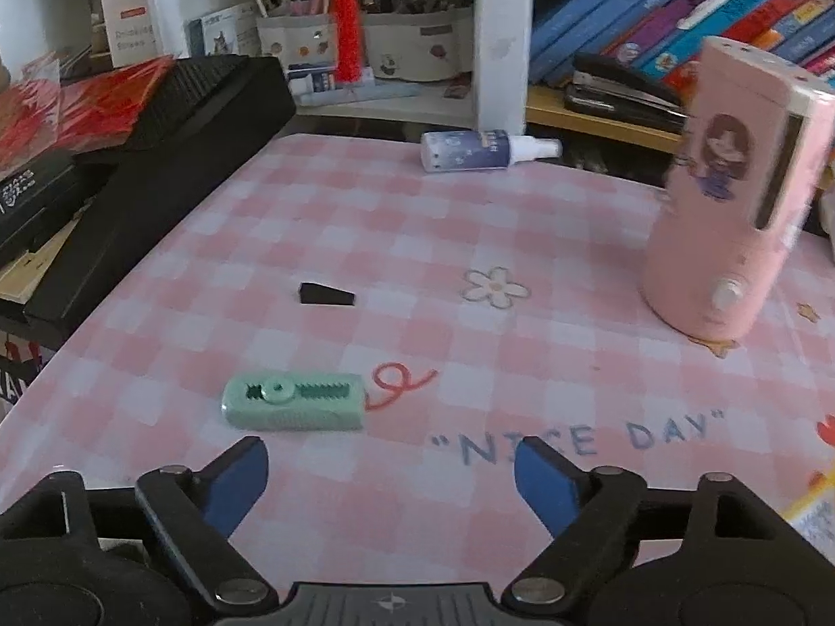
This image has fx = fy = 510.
### Looking at the frame, which way is the black wedge from the black keyboard case @ 164,174, up or down?
Down

### Against the black keyboard case @ 164,174 as a reference, what is the depth of the correction tape relative to the camera? Answer farther or closer.
Closer

### So the gripper opens to 1 centimeter. Is the correction tape too wide for it? (Y/N)
Y

### In this wrist-camera shot, is the black wedge to the right or the left of the black keyboard case @ 164,174?
Right

### Relative to where the black keyboard case @ 164,174 is in the frame, is the correction tape up or down?
Down

### Along the camera's depth axis, is the correction tape farther or closer than the spray bottle?
Closer

### What should the robot do to move the spray bottle @ 485,150 to where the black wedge @ 327,294 is? Give the distances along the camera's left/right, up/down and forward/back.
11.3 centimeters left, then 12.2 centimeters down, then 9.2 centimeters back

### Would a person carrying the correction tape over to the spray bottle have to move it toward the right or the left side of the photo?
Right

